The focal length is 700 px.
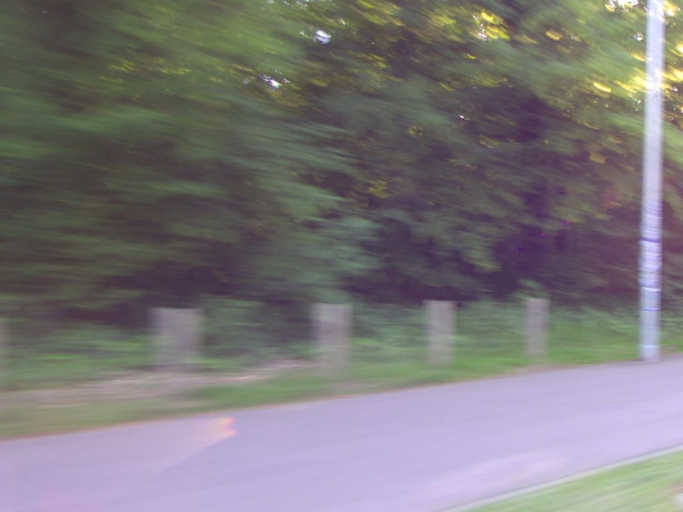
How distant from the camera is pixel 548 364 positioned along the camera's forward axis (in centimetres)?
918

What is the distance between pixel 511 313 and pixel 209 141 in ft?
18.4

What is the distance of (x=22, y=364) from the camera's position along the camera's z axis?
25.2 ft

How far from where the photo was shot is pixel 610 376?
27.3 feet

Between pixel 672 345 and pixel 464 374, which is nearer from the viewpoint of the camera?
pixel 464 374

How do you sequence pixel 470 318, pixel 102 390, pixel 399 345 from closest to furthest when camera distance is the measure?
pixel 102 390, pixel 399 345, pixel 470 318

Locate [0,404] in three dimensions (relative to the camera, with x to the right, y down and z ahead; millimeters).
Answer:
(-3008, 1295, 6951)

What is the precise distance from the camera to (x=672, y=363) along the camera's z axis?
30.4 feet

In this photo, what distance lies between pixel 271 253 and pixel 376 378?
7.92 ft

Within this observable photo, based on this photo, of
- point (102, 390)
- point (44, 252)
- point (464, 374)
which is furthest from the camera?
point (44, 252)

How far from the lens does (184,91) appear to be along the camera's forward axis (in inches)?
298

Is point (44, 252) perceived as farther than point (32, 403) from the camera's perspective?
Yes

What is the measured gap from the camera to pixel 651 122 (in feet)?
32.1

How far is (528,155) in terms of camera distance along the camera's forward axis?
1254 centimetres

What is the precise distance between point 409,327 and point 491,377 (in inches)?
120

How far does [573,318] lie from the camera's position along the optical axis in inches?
472

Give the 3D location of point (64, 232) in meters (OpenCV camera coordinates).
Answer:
(-3.30, -0.27, 9.31)

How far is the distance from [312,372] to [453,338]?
3.08m

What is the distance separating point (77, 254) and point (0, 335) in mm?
1147

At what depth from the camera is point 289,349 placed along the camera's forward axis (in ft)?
32.0

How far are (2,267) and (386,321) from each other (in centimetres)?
533

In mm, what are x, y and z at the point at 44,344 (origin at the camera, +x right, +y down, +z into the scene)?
(-3107, 913, 8184)

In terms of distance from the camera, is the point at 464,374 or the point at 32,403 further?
the point at 464,374
